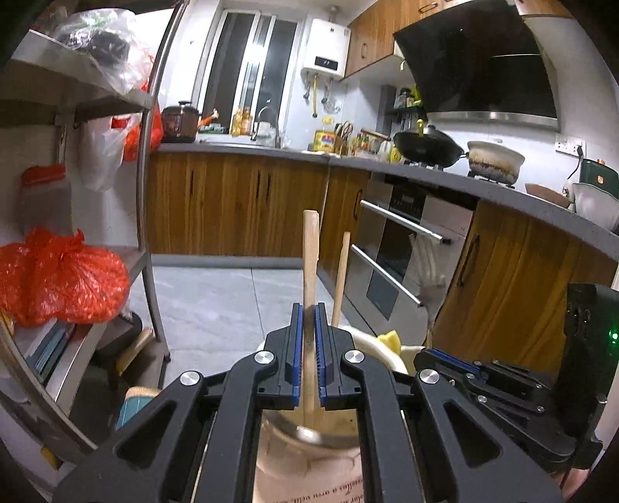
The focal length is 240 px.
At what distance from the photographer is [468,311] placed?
517 millimetres

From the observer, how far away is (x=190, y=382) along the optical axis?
62 mm

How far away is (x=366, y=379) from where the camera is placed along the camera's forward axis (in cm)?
6.6

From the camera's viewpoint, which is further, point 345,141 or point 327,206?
point 345,141

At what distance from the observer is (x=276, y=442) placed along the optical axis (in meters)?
0.078

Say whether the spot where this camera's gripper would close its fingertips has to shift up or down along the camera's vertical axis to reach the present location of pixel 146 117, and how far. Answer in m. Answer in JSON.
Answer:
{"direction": "up", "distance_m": 0.390}

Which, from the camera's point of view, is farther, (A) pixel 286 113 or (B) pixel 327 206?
(A) pixel 286 113

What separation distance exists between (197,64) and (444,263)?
200.7 cm

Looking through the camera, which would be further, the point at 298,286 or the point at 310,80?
the point at 310,80

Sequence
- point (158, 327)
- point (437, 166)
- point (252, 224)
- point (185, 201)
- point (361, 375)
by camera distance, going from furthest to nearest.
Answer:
point (252, 224) > point (185, 201) > point (437, 166) > point (158, 327) > point (361, 375)

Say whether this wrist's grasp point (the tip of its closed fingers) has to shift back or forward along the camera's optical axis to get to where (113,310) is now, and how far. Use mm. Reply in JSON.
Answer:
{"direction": "forward", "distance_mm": 191}

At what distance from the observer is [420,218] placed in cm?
71.5

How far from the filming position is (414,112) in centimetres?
129.5

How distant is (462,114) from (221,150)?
1.388 metres

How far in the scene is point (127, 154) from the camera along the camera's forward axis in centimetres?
81.7

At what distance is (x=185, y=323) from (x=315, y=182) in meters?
1.100

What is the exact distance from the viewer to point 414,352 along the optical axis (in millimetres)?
177

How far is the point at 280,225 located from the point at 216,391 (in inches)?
57.52

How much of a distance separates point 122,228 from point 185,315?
60.5 centimetres

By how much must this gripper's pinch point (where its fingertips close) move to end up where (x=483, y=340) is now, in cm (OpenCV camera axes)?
(45.1, 18.5, 32.2)

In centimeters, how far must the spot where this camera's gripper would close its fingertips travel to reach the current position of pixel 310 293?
1.3

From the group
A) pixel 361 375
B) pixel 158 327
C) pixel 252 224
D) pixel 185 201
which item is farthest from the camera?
pixel 252 224

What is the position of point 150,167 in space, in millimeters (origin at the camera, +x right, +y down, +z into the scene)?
(-919, -509, 1115)

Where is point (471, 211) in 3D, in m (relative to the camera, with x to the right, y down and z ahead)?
(0.441, -0.112, 0.519)

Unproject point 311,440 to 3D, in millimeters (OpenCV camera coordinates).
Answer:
(2, 74, 73)

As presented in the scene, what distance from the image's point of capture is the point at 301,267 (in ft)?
5.444

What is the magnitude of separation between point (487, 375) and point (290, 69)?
7.638ft
